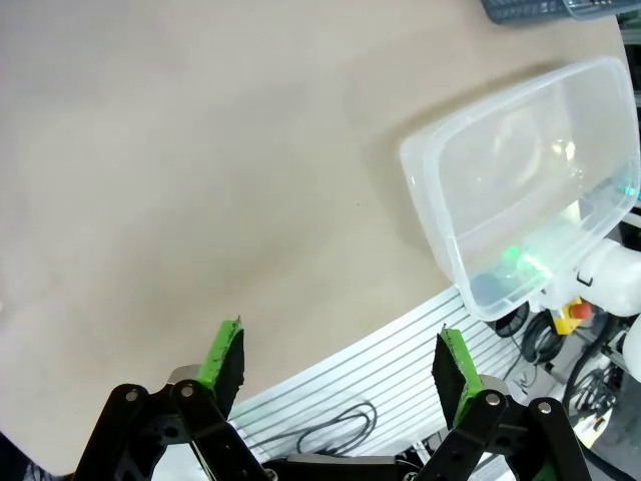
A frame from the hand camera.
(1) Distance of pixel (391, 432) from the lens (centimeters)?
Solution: 71.9
